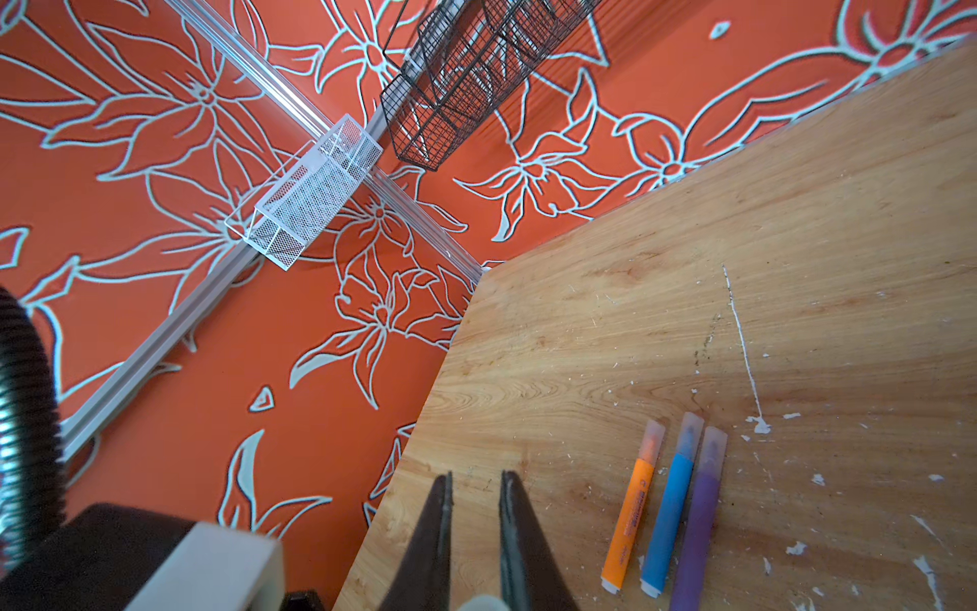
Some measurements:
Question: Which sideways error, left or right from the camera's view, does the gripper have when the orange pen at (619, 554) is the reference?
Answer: left

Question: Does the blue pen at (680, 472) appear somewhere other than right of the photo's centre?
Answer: no

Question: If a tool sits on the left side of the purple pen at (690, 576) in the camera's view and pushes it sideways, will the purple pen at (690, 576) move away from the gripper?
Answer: yes

